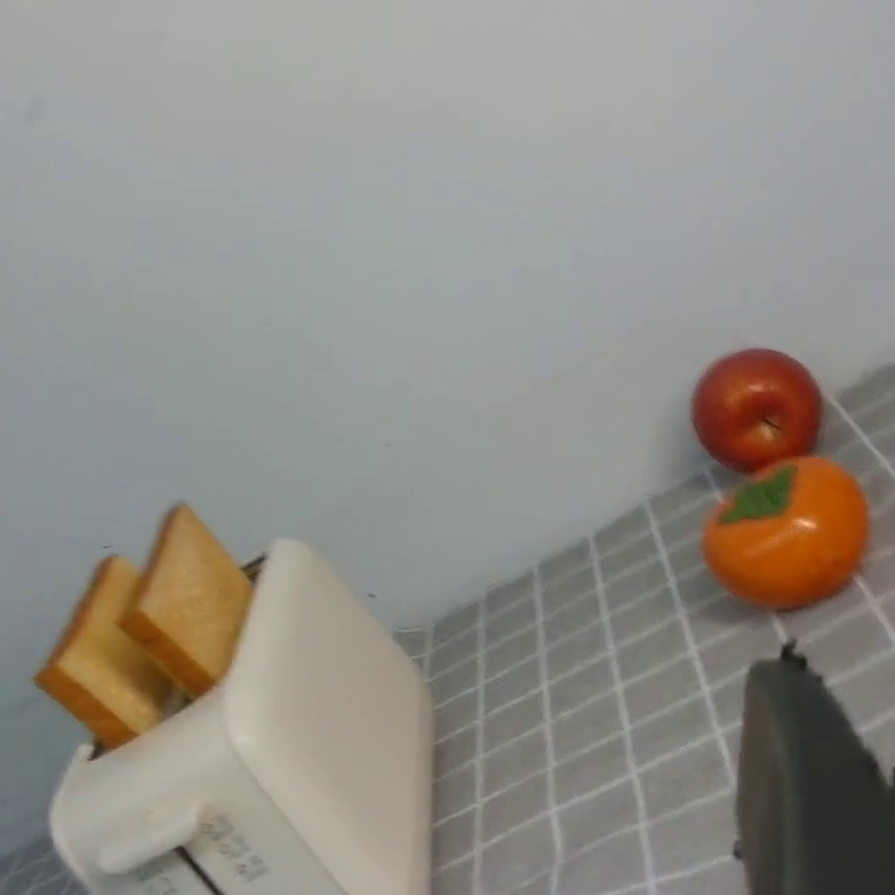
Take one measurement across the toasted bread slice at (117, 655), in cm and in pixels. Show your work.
True size ≈ 6.2 cm
Edges: (66, 626), (170, 686)
Size in the image = √((170 − 66)² + (686 − 626)²) = 120 px
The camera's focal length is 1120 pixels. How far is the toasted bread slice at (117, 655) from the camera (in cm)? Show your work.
Depth = focal length × true size / size in the image = 1120 × 6.2 / 120 = 57.9 cm
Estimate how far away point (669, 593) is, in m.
0.693
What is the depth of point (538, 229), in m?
0.756
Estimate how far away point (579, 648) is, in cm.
71.0
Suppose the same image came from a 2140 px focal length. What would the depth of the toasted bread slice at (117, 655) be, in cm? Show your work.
Depth = focal length × true size / size in the image = 2140 × 6.2 / 120 = 110.6 cm
